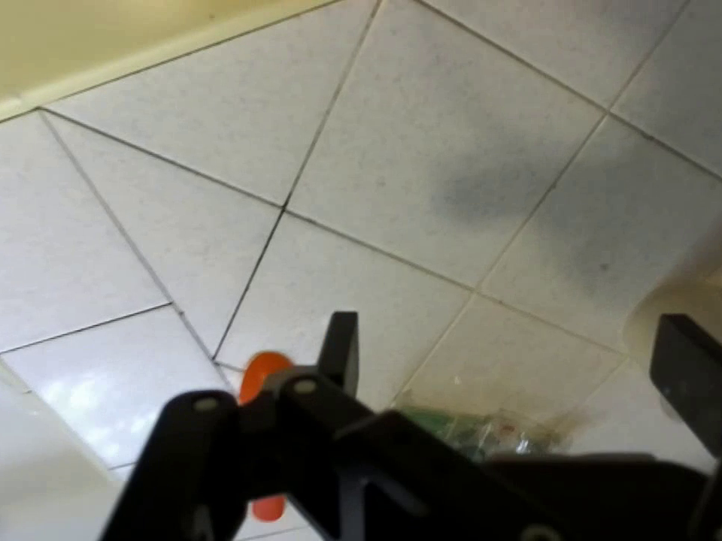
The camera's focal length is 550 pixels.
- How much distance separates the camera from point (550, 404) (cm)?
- 34.1 cm
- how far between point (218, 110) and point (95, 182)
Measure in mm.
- 68 mm
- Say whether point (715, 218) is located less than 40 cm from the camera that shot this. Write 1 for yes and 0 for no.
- 1
